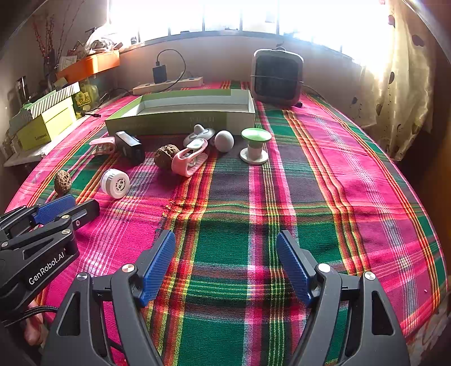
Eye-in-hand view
With focus locked on the dark heater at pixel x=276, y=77, does the pink tape dispenser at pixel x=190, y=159 sit behind the focus or in front of the focus?
in front of the focus

Does the dark heater sit sideways between the pink tape dispenser and the image's right edge?
yes

Scanning this photo from top to bottom, which of the dark heater or the pink tape dispenser do you reach last?
the pink tape dispenser

If I exchange the positions of the dark heater and the pink tape dispenser, which way does the dark heater travel in this photo, left or right?
left

When painting this scene from back to front, would the pink tape dispenser be painted before the dark heater?
no

